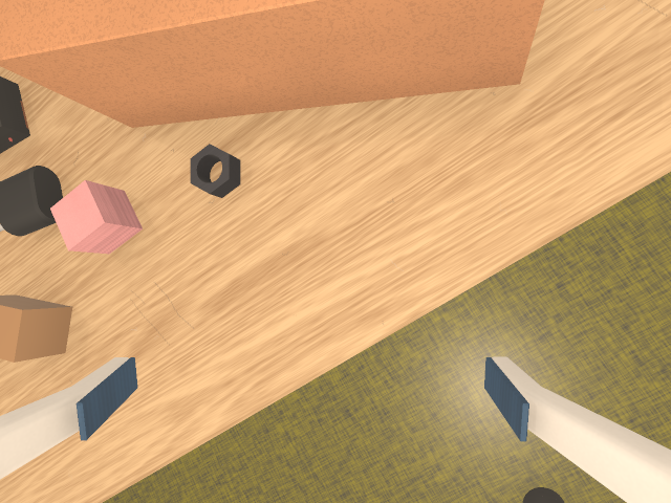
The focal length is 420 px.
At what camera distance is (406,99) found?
0.745 feet

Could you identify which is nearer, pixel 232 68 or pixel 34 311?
pixel 232 68

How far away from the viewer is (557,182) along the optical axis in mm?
203

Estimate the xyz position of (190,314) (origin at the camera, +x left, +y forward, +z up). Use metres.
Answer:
(0.088, 0.256, -0.039)

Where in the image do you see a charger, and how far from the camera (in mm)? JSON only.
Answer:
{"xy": [28, 200], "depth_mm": 270}

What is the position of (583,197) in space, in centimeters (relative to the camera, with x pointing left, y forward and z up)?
(-11.7, 19.9, 2.6)

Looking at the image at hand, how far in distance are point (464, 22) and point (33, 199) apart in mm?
271

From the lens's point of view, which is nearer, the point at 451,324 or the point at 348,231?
the point at 348,231

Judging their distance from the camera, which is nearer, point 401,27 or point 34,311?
point 401,27

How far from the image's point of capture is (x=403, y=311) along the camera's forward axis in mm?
220

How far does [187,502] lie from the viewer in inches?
46.84

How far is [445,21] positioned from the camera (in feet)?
0.526

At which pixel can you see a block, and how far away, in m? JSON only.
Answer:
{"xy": [95, 218], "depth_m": 0.244}

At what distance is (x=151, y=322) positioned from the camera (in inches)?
10.39

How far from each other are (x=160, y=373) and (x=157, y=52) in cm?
18.1

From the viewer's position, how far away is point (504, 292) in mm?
989

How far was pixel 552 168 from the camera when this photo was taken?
0.670 feet

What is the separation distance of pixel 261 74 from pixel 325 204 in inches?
2.91

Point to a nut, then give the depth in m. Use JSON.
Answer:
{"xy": [204, 169], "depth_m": 0.254}

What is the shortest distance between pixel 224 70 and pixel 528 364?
973mm
